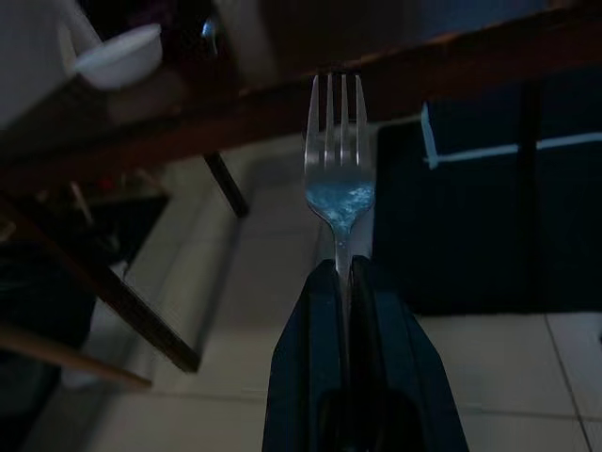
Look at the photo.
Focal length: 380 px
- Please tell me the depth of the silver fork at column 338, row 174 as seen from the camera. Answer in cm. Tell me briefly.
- 12.4 cm from the camera.
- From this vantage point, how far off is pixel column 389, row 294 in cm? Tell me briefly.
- 8.3 cm, roughly.
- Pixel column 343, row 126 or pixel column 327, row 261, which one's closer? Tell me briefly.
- It's pixel column 327, row 261.
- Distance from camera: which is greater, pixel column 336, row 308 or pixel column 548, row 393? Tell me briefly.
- Pixel column 548, row 393, I'd say.
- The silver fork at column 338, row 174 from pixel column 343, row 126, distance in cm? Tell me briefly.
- Estimated: 2.0 cm.
